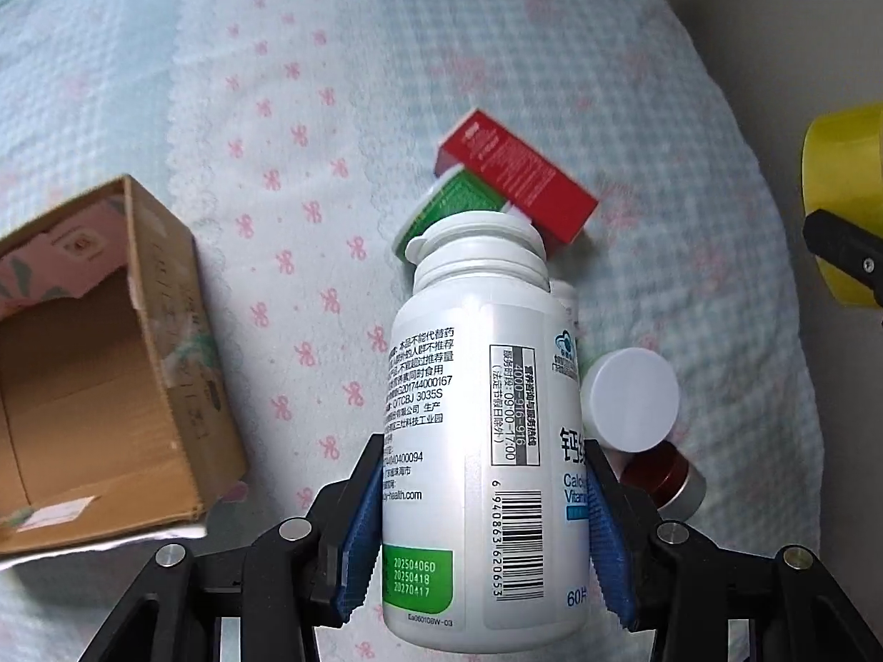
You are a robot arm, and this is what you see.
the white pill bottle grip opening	4.7 centimetres
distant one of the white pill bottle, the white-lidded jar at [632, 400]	the white-lidded jar
